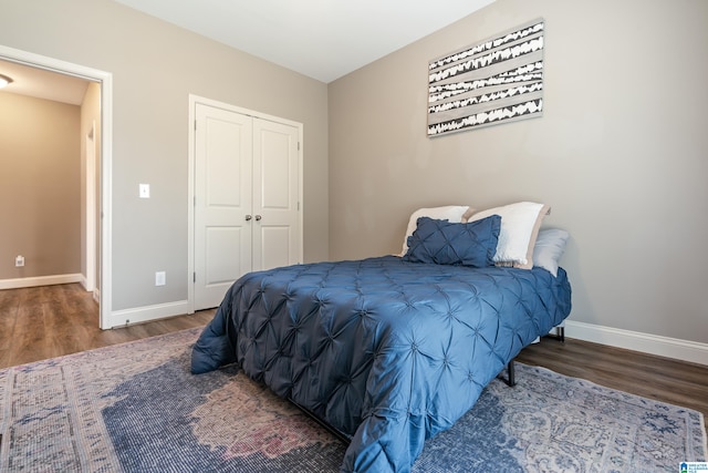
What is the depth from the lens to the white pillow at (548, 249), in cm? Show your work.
Edges: (556, 227), (543, 268)
Physical size parallel to the image plane: about 30.0 cm
Apparent size = sqrt((556 - 543)^2 + (268 - 227)^2) = 43 px
Focal length: about 330 px
Distance from the camera = focal length * physical size / apparent size = 330 * 30.0 / 43 = 230.2 cm
